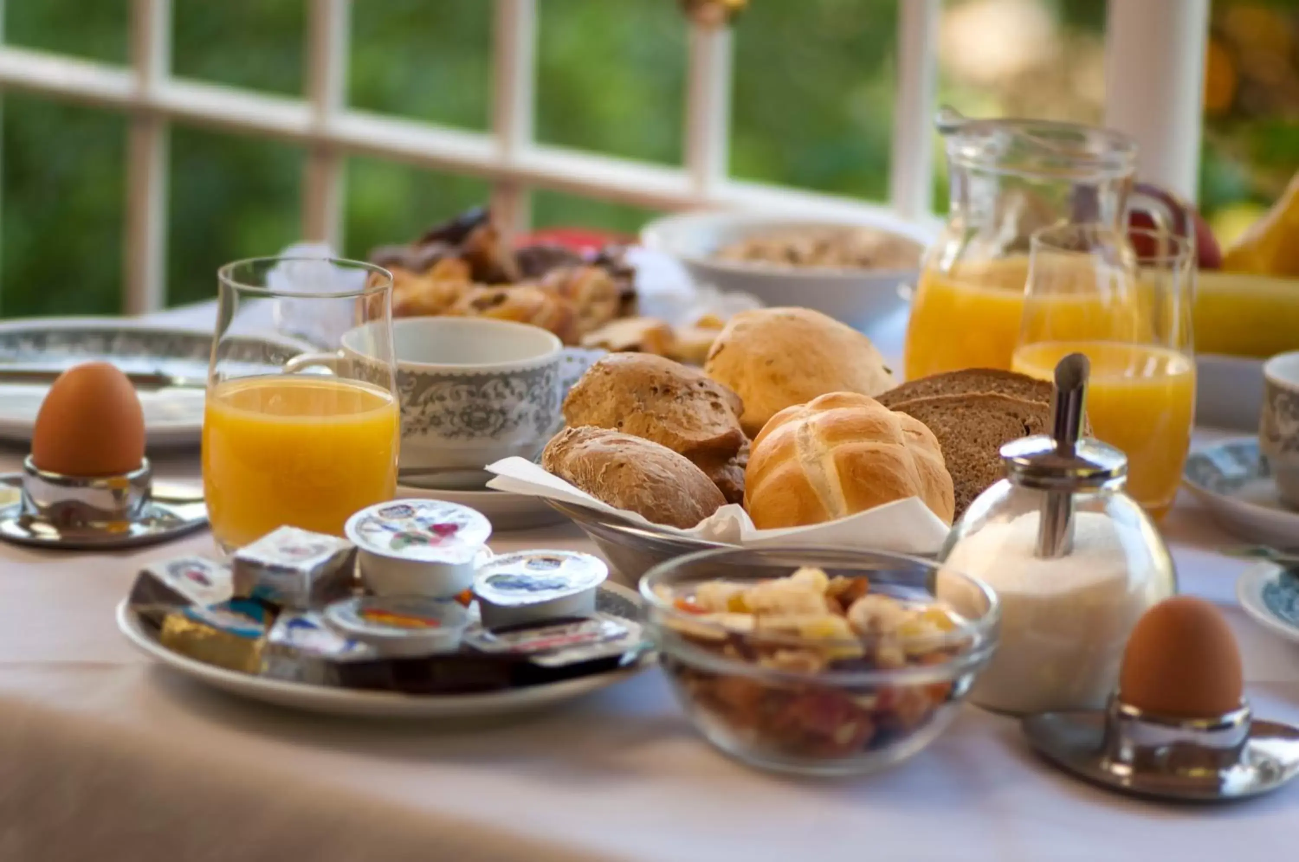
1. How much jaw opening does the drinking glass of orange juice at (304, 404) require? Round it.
8 cm.
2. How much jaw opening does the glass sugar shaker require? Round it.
9 cm.
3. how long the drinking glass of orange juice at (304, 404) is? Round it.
12 cm.
